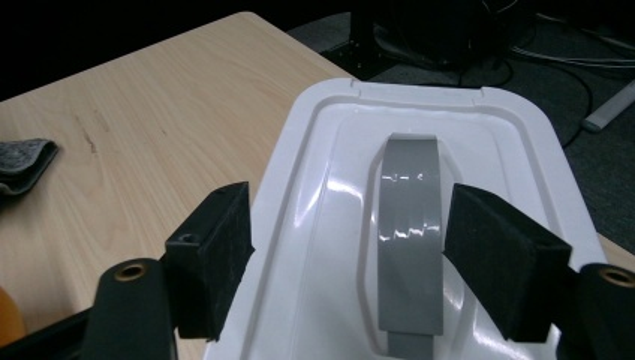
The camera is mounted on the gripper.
- Using depth, how far is pixel (351, 126) from the lid at (315, 225) in cm? Digits only.
= 7.7
- Would you say the lid at (315, 225) is behind pixel (527, 80), depth-wise, from the camera's view?
= No.
- Of pixel (548, 200) and pixel (405, 44), which one is farther from the camera?
= pixel (405, 44)
- Tell me the distance from the viewpoint to pixel (521, 41). In cm, please. Digits only.
= 174.0
- please estimate depth for pixel (524, 24)
In cm, please. Digits only.
= 164.0
- What's the camera's distance to pixel (505, 183) in cm? Digits only.
= 18.5
- What depth would a depth sensor at the camera report for pixel (351, 126) in cm? Digits only.
= 21.5
- For the log: distance between pixel (524, 24) and pixel (405, 44) in cm? Digits only.
= 62.4
